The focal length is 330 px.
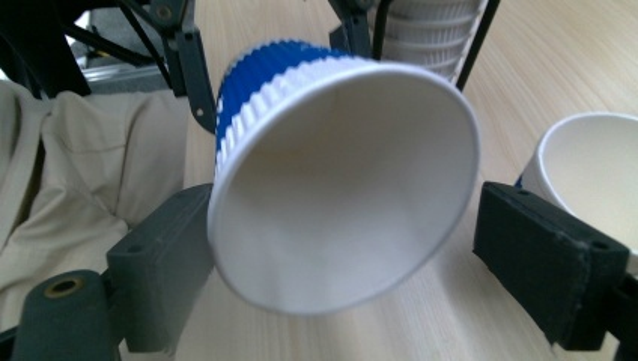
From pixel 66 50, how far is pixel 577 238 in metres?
0.614

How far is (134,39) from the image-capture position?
4.936 feet

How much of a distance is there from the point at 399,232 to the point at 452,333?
0.414ft

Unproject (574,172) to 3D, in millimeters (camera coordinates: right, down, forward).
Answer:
(142, -4, 180)

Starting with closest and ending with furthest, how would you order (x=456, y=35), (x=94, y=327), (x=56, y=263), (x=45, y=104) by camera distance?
(x=94, y=327)
(x=456, y=35)
(x=56, y=263)
(x=45, y=104)

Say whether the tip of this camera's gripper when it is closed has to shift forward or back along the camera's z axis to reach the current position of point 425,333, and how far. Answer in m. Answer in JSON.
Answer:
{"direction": "forward", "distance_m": 0.082}

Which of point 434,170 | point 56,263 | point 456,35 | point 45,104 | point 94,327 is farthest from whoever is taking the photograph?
point 45,104

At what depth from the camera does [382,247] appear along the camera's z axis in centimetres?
10.8

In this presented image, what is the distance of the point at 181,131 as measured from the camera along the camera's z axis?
15.87 inches

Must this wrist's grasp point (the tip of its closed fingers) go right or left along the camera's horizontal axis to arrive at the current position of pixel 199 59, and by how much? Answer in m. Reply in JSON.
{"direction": "left", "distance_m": 0.054}

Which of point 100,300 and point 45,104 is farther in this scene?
point 45,104

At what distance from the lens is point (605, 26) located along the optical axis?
1.146 ft

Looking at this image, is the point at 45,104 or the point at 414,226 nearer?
the point at 414,226

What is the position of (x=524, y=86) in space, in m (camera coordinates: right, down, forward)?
(0.194, -0.088, 0.305)

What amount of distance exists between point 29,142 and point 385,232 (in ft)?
1.244

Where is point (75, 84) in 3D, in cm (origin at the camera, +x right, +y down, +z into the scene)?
(-37.8, -14.8, 50.6)

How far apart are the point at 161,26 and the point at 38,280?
0.286 metres

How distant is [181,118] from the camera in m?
0.407

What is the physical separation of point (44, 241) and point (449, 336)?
346 millimetres

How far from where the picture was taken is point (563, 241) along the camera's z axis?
2.41 inches

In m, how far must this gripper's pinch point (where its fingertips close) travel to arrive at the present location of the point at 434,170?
0.031

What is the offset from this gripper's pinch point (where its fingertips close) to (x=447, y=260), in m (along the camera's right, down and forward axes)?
(0.077, 0.048, 0.105)

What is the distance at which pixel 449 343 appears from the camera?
0.626ft

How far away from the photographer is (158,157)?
0.393 metres

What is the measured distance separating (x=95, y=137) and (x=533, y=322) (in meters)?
0.441

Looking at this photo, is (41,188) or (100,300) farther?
(41,188)

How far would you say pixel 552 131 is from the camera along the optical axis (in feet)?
0.510
